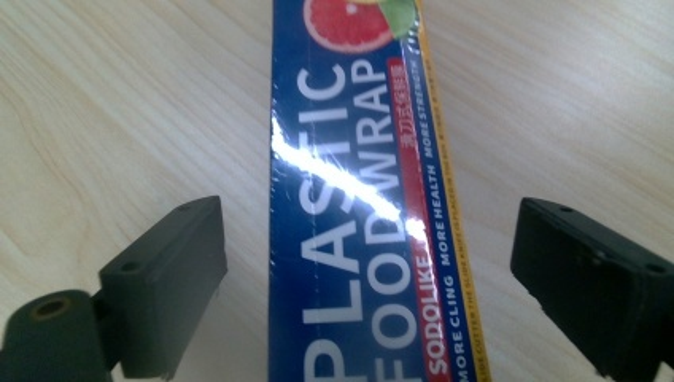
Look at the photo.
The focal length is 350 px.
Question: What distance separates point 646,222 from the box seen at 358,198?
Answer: 5.3 inches

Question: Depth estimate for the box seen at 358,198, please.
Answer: 3.5 inches

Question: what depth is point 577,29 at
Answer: 6.9 inches

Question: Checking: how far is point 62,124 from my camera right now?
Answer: 6.0 inches

